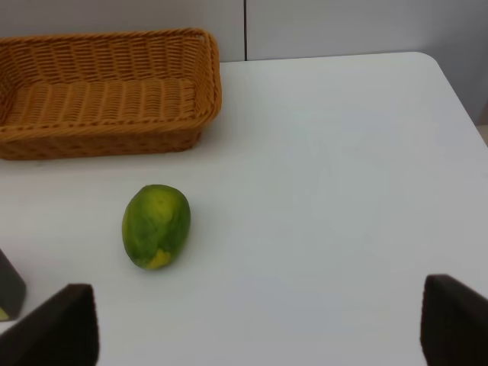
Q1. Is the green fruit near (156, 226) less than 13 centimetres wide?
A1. yes

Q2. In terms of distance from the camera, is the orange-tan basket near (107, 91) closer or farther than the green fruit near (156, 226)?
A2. farther

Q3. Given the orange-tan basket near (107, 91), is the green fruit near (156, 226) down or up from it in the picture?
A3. down

